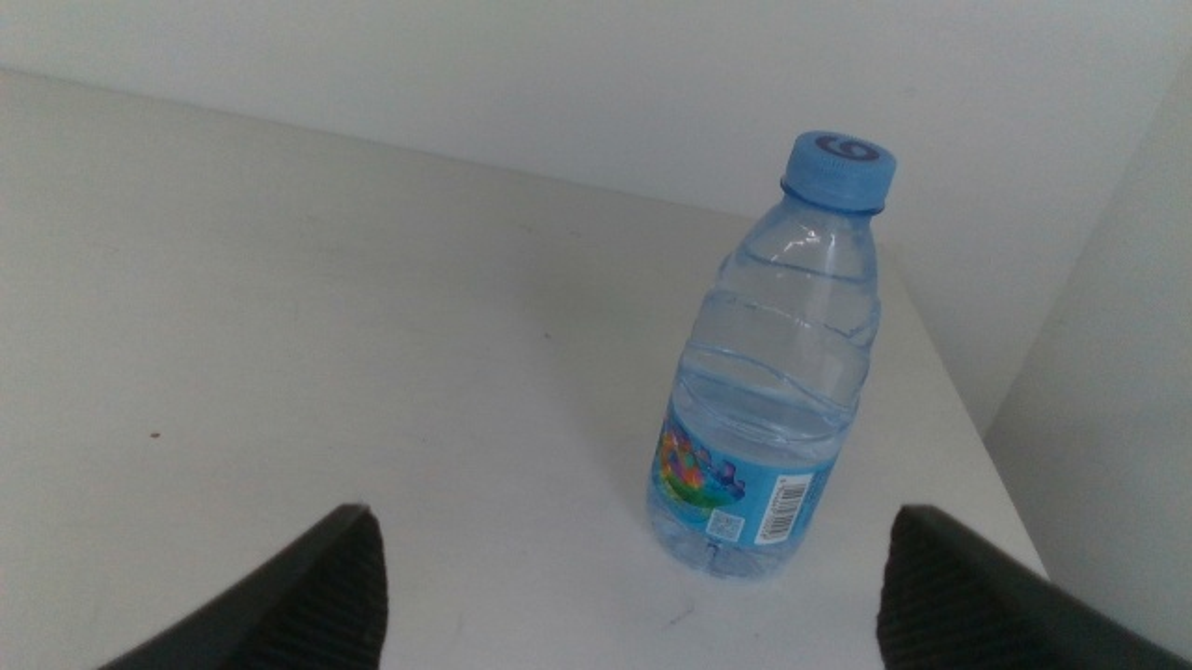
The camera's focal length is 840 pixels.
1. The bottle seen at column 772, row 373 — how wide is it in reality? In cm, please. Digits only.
5.8
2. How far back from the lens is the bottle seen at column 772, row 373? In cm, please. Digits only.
26.6
